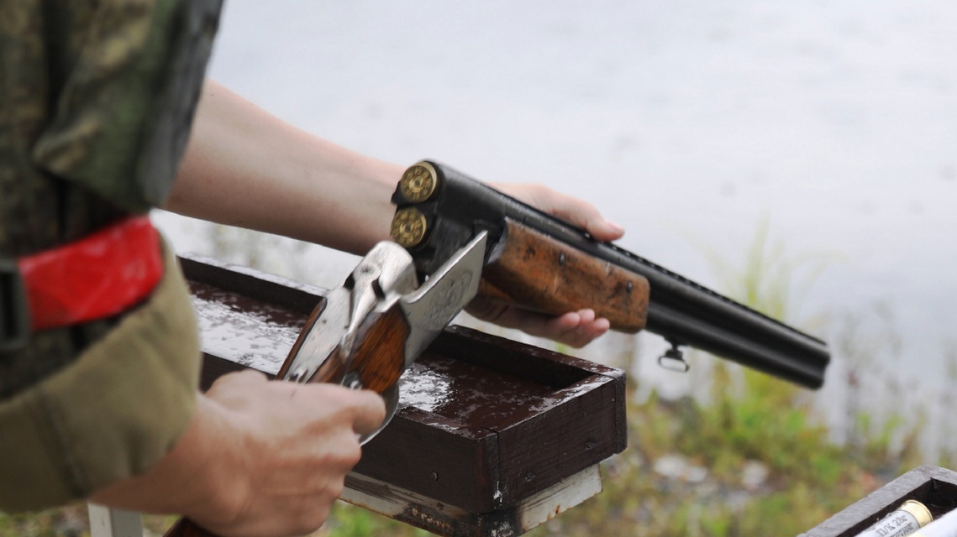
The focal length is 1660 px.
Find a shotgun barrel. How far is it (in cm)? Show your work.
Position in the image: (670, 294)
Edges: (396, 190), (825, 367)
Span in the image = √((825 - 396)² + (367 - 190)²) = 464 px
Real span ≈ 48.0 cm
Distance = focal length × real span / span in the image = 1660 × 48.0 / 464 = 171.7 cm
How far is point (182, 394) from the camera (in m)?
1.007
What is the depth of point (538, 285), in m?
1.540
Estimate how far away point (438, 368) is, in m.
1.452
